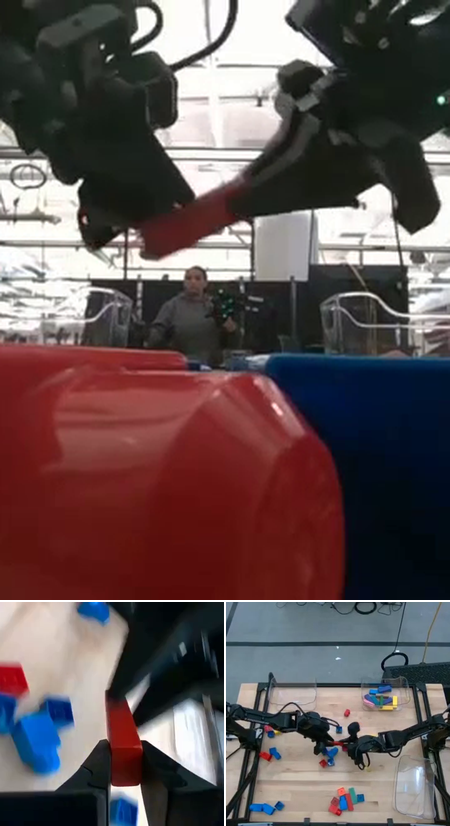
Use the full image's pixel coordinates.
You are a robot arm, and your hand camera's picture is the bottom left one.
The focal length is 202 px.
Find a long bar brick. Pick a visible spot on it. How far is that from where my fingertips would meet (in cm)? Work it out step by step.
Where the fingertips would meet: at (123, 749), depth ≈ 10.9 cm
Long bar brick: at (121, 742), depth ≈ 9.1 cm
Ahead = object depth - fingertip depth = 9.1 - 10.9 = -1.8 cm
Right of the fingertips ≈ -0.3 cm
Down from the fingertips ≈ -0.6 cm
Distance = √(ahead² + right² + down²) = √((-1.8)² + (-0.3)² + (-0.6)²) = 1.9 cm
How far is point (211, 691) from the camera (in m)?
0.14
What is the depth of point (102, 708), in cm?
30.8
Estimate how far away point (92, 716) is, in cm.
28.7
